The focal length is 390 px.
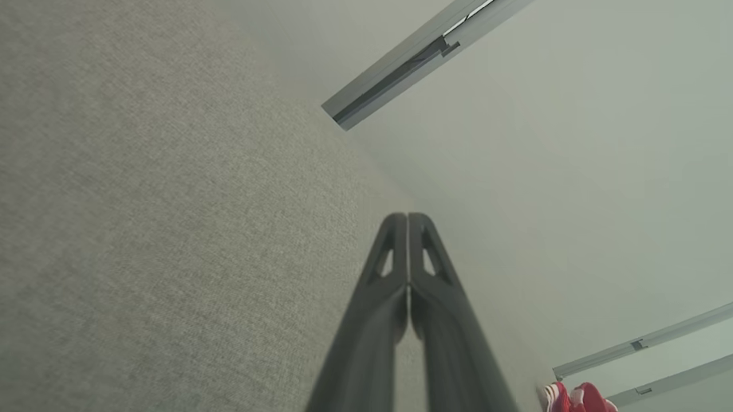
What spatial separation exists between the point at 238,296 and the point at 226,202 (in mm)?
53

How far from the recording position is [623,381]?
3.184 ft

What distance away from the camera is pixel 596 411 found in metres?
0.469

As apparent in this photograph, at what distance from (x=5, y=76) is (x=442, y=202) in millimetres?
737

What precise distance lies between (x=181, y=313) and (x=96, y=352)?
34 millimetres

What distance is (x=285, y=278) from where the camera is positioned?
0.227m

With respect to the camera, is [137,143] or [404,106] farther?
[404,106]

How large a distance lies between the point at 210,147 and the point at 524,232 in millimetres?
770

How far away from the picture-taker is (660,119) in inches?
25.73

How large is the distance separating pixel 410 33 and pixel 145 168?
21.04 inches

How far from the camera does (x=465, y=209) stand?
2.738ft

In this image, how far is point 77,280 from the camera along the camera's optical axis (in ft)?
0.489

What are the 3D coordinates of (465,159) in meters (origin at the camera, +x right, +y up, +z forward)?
(0.200, 0.093, 0.762)

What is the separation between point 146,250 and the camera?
0.173 m

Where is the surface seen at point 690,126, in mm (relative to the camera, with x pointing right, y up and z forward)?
(610, 150, 650)

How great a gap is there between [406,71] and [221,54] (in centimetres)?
43.5

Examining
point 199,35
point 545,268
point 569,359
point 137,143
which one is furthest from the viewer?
point 569,359

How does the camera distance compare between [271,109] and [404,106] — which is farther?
[404,106]

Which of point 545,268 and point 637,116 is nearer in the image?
point 637,116

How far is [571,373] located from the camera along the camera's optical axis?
43.72 inches

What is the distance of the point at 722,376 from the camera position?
2.609 ft

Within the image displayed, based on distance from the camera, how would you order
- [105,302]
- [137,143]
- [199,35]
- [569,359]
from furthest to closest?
1. [569,359]
2. [199,35]
3. [137,143]
4. [105,302]

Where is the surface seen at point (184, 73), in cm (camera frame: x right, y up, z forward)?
(-11.1, 8.2, 25.3)
